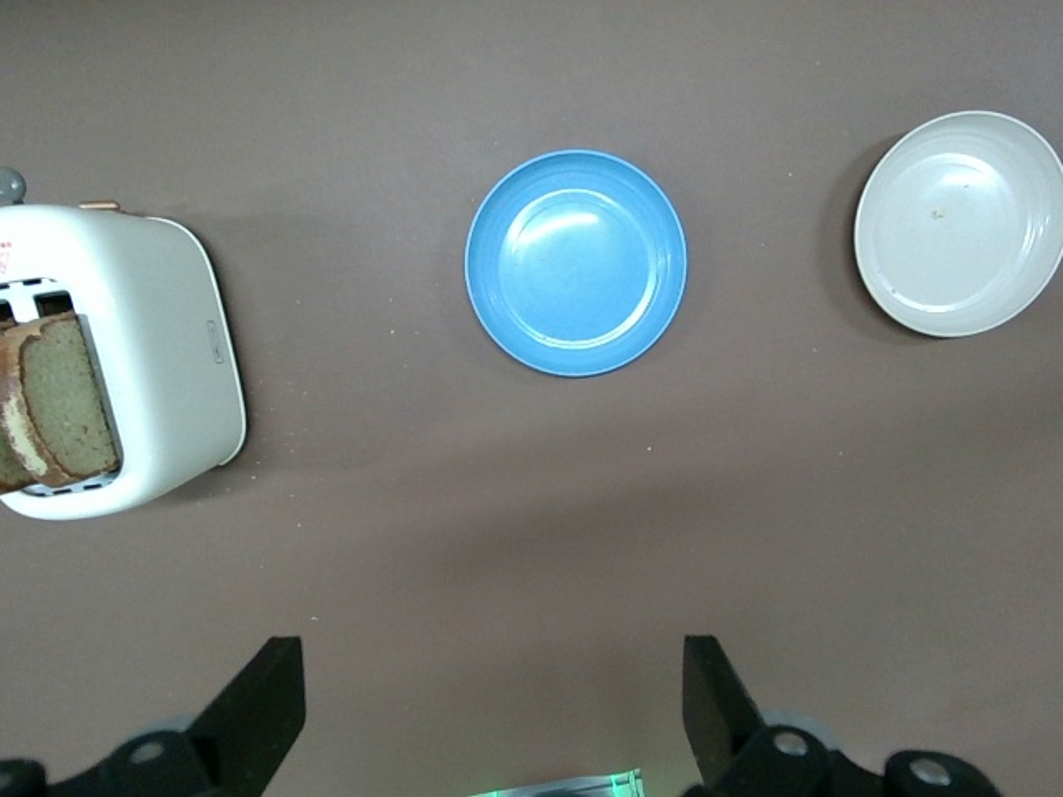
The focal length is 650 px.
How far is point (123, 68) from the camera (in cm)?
55.7
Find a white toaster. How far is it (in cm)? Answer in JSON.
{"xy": [135, 274], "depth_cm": 46.4}
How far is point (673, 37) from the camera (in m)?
0.56
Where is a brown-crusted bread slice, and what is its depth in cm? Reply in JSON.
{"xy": [53, 419], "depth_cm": 40.2}
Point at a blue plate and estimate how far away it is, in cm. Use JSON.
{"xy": [577, 248], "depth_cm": 58.8}
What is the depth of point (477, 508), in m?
0.64
